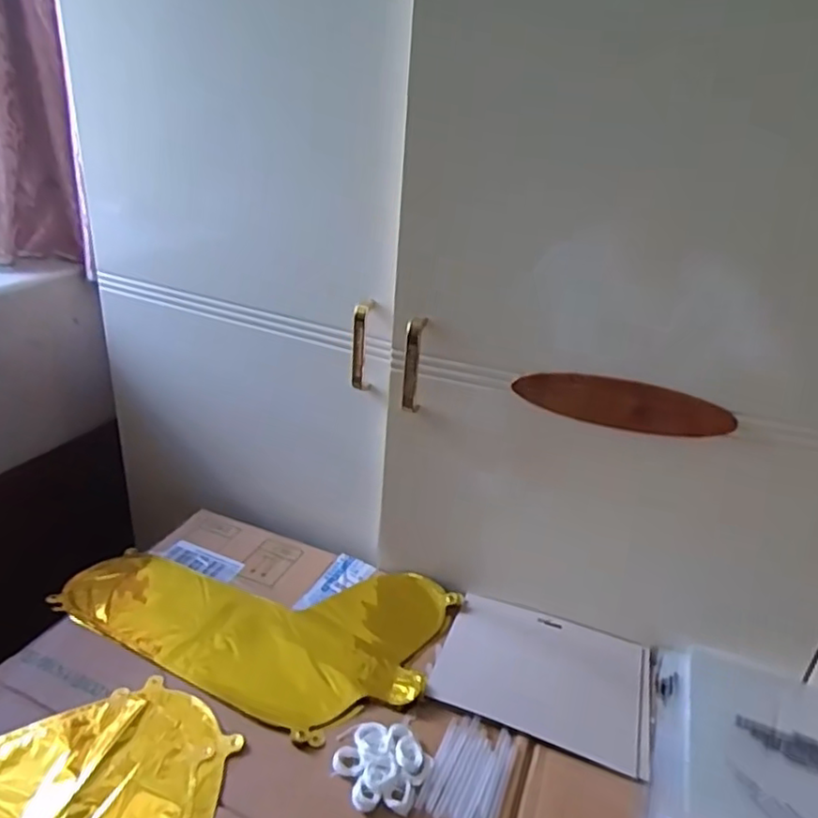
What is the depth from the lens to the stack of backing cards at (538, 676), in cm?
64.4
